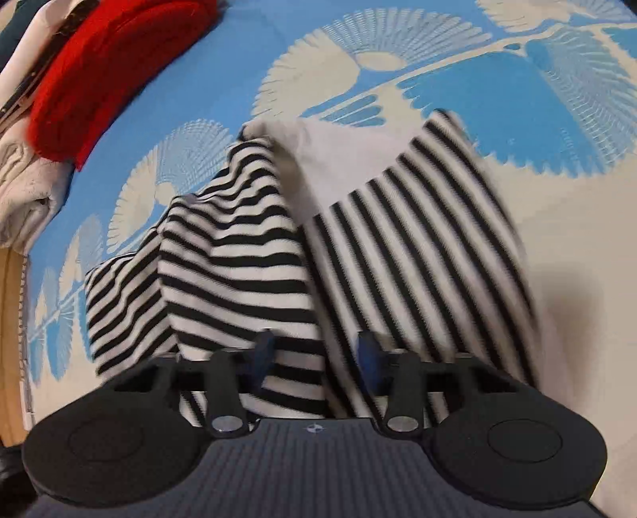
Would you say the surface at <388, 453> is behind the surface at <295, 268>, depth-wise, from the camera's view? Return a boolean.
False
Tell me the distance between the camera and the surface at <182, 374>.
81 mm
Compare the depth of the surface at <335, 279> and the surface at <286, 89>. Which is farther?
The surface at <286, 89>
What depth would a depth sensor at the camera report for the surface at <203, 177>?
309 mm
